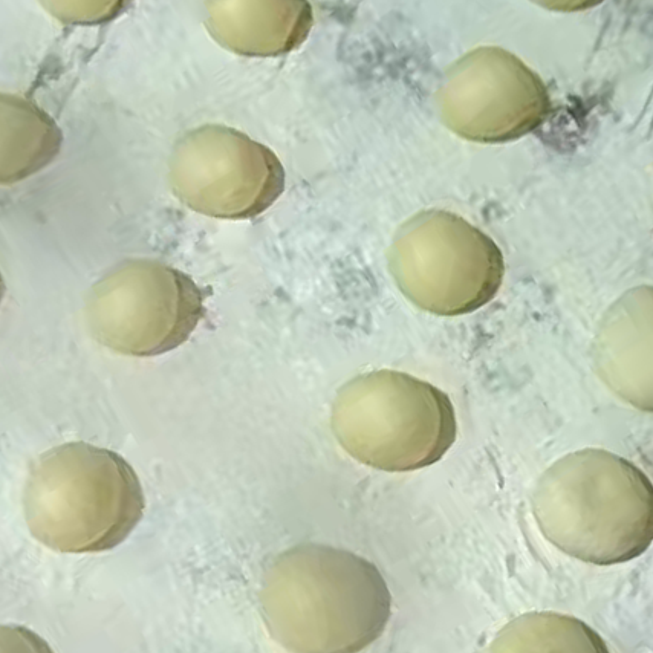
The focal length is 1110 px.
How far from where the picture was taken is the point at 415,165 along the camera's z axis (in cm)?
63.2

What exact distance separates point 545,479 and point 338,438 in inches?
4.22

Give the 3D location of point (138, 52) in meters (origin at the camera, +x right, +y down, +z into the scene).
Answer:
(-0.110, -0.160, 0.663)

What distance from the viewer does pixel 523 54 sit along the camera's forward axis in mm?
662

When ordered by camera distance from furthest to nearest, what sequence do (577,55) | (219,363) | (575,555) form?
(577,55)
(219,363)
(575,555)

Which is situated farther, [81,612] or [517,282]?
[517,282]

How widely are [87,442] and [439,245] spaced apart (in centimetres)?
21.6

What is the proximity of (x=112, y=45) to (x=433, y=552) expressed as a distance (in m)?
0.352

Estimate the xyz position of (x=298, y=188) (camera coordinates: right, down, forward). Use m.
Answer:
(-0.015, -0.077, 0.630)

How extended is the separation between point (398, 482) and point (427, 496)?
0.054 feet

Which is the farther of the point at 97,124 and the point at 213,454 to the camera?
the point at 97,124

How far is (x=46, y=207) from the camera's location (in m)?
0.631

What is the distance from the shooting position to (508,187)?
2.061 ft

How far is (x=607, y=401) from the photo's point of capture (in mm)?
576

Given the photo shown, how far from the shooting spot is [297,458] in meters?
0.572

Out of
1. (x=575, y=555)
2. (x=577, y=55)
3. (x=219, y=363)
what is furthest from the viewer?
(x=577, y=55)

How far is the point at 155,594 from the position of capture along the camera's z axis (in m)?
0.552

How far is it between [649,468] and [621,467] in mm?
28

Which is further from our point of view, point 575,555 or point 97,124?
point 97,124

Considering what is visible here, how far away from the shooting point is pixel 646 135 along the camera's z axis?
24.98 inches

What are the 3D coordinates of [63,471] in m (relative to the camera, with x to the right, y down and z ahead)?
(-0.134, 0.074, 0.562)

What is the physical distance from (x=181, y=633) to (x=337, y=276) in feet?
0.680

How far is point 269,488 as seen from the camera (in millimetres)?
568
